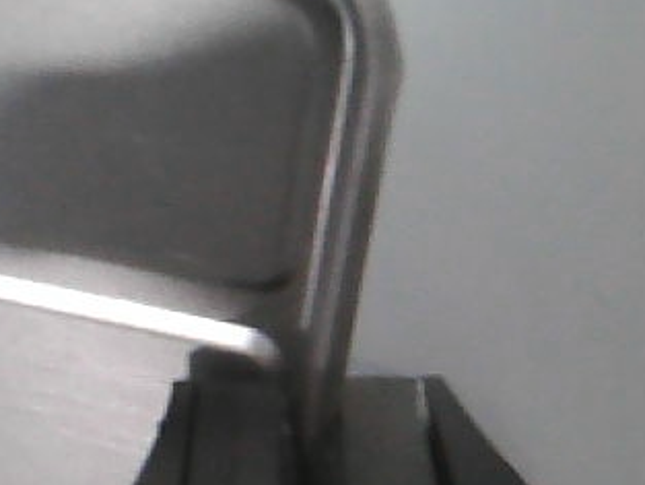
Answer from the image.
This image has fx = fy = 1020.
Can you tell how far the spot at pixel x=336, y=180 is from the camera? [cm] About 12.0 cm from the camera.
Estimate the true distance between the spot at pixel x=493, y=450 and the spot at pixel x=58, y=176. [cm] About 6.4 cm apart.
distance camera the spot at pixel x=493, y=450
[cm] 10.2 cm, roughly.
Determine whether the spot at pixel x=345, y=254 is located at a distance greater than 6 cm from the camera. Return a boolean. True
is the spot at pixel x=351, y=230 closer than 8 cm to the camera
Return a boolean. False
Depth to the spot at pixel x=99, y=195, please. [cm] Looks like 12.8 cm.
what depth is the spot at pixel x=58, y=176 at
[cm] It's about 12.8 cm away.
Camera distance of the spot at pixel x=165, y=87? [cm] The camera is 12.2 cm from the spot at pixel x=165, y=87.
